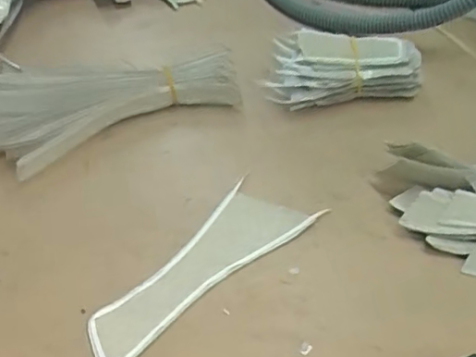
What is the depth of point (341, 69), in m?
0.450
